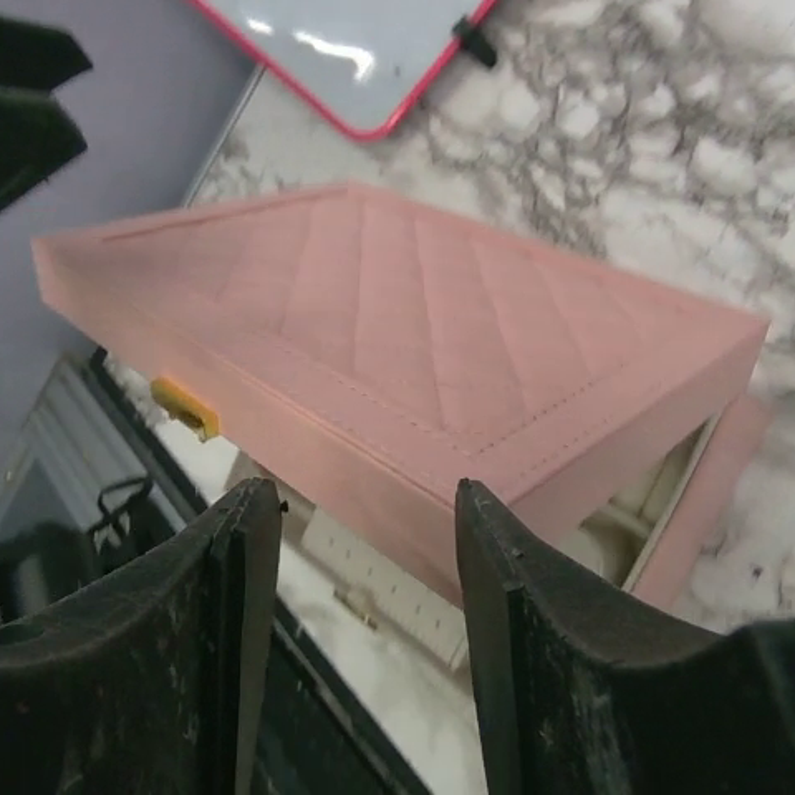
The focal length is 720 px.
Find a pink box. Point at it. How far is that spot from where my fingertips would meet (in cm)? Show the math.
Where the fingertips would meet: at (366, 493), depth: about 14.9 cm
Pink box: at (409, 351), depth: about 22.1 cm
Forward = object depth - fingertip depth = 22.1 - 14.9 = 7.2 cm
Right of the fingertips: about 1.1 cm
Down from the fingertips: about -3.4 cm
Distance = sqrt(forward^2 + right^2 + down^2) = sqrt(7.2^2 + 1.1^2 + (-3.4)^2) = 8.0 cm
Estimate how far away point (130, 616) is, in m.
0.077
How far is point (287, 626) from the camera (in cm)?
48.1
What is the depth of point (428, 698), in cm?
41.4
